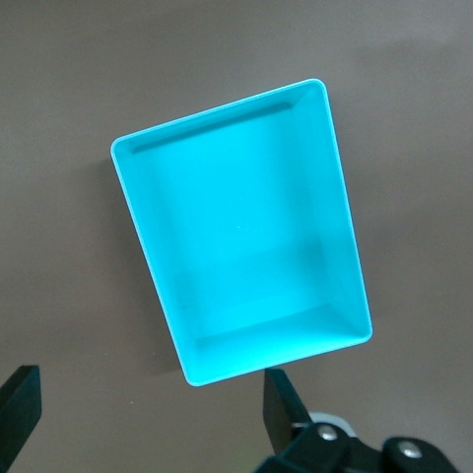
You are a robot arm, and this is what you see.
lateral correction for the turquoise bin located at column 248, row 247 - right
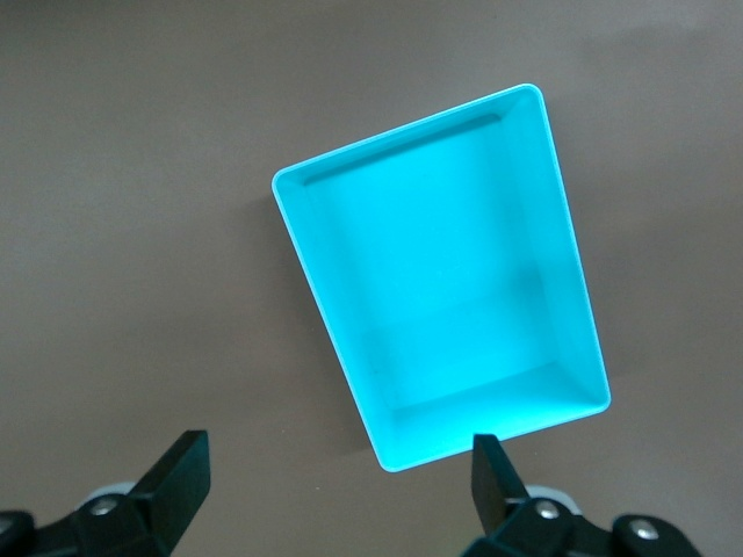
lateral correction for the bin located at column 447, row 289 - right
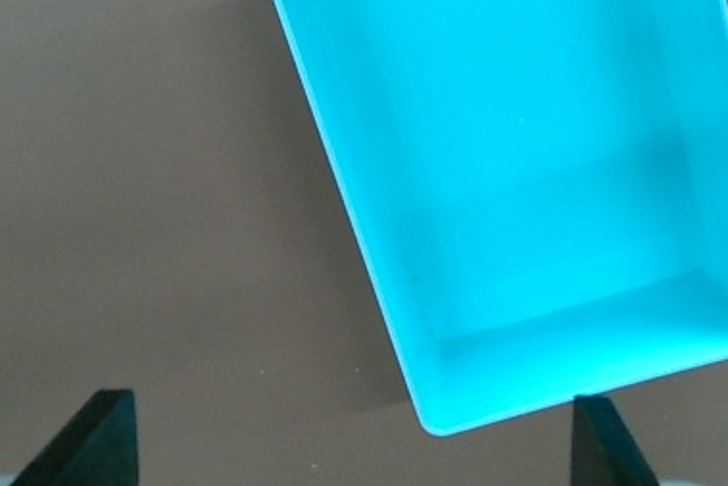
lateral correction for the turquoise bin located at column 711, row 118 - right
